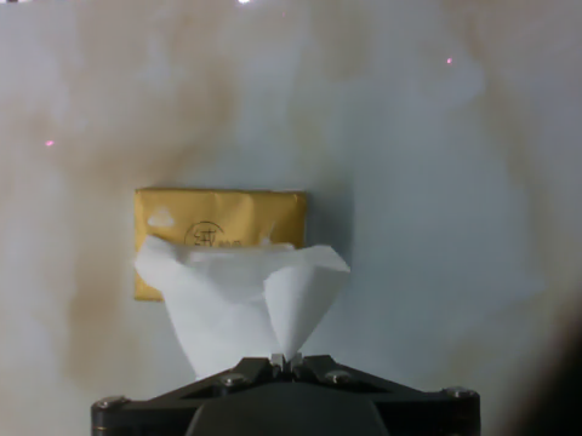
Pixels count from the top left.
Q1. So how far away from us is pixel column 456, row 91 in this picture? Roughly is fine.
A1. 46 centimetres

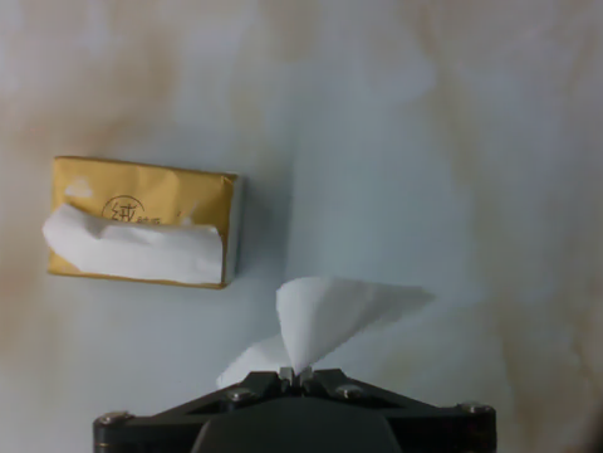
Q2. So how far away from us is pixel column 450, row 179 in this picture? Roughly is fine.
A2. 46 centimetres

